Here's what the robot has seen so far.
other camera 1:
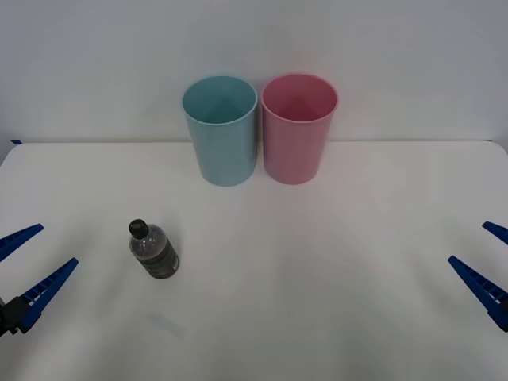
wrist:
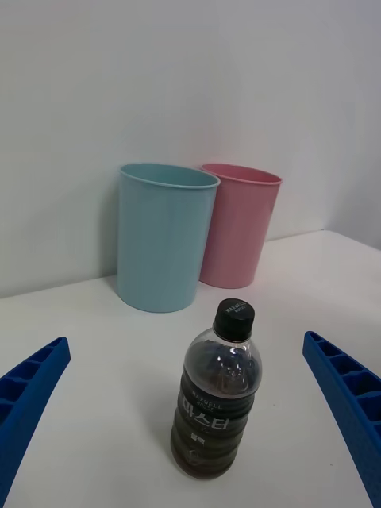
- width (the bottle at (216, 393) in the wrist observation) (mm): 66
